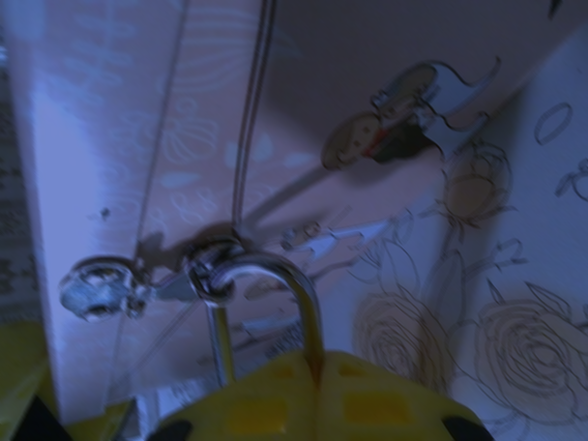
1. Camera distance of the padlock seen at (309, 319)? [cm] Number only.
8.6
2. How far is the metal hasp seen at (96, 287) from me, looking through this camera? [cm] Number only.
7.5
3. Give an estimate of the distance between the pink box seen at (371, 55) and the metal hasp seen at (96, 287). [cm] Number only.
6.2
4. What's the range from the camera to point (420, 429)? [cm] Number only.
6.0
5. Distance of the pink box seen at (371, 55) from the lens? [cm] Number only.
5.8
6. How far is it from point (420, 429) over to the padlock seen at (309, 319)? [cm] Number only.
3.3
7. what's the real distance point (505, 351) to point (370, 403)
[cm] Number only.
3.9
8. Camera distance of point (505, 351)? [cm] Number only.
8.9
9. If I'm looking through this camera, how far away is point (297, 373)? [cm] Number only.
8.0
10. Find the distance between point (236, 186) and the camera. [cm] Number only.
7.1
